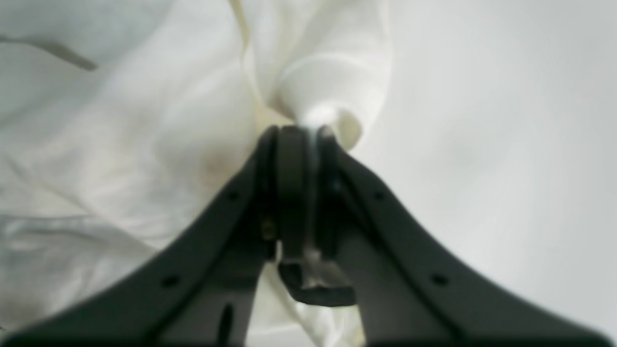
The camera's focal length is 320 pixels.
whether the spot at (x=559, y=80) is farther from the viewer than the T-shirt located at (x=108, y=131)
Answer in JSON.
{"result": true}
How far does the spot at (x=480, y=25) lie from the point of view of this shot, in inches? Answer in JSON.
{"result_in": 7.7}
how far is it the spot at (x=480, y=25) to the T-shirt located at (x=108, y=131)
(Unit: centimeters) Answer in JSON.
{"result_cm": 21.9}
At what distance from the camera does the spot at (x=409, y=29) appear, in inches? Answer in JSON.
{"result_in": 7.6}
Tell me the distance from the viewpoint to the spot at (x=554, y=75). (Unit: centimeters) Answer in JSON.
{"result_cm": 20.2}
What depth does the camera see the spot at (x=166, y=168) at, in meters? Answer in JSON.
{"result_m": 0.155}
